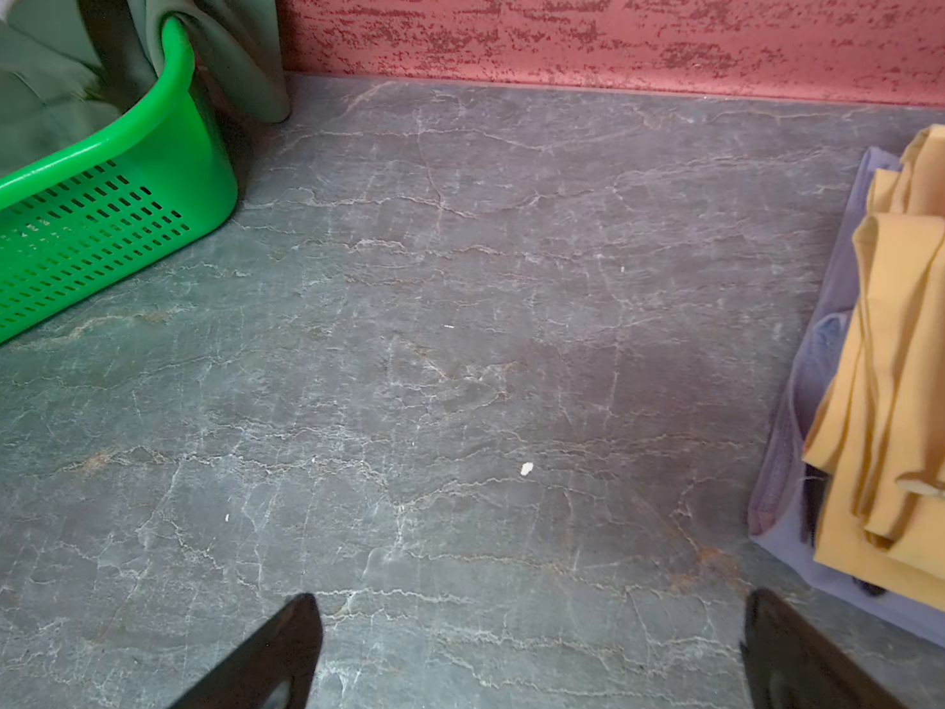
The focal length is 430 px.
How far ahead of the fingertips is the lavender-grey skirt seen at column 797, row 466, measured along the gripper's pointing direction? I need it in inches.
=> 3.7 in
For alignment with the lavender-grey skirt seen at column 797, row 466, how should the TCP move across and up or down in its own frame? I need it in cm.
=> 12.0 cm to the right, 3.2 cm down
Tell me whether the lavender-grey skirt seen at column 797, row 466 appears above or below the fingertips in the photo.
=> above
